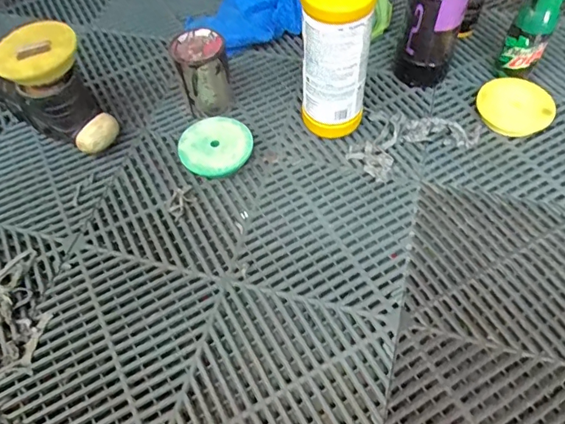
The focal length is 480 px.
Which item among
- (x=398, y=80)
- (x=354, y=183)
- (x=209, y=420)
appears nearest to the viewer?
(x=209, y=420)

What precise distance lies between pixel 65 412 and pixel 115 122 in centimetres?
37.4

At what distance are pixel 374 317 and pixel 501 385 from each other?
0.457ft

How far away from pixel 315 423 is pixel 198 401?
0.119 meters

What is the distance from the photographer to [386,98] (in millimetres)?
701

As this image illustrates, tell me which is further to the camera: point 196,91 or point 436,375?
point 196,91

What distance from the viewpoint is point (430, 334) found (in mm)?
502

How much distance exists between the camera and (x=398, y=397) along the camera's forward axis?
1.550 feet

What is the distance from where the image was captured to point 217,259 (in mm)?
569

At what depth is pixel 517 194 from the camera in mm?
599

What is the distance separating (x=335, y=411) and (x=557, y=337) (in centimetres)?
24.8

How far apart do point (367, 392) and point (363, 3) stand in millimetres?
404

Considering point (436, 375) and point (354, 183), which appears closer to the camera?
point (436, 375)

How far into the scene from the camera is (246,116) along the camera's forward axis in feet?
2.273

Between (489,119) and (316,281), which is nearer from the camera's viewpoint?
(316,281)

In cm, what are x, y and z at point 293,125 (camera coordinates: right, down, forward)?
(1.6, -12.5, 68.4)

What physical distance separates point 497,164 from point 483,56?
0.216 m

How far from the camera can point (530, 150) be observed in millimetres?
634

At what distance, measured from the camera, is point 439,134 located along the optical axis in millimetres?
650

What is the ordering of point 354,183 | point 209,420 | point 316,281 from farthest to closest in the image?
1. point 354,183
2. point 316,281
3. point 209,420

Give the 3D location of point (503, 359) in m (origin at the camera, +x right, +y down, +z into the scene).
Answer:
(0.224, 0.150, 0.482)

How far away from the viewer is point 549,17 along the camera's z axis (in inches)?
24.15

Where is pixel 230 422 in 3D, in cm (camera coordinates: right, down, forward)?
(-5.1, 20.5, 46.3)
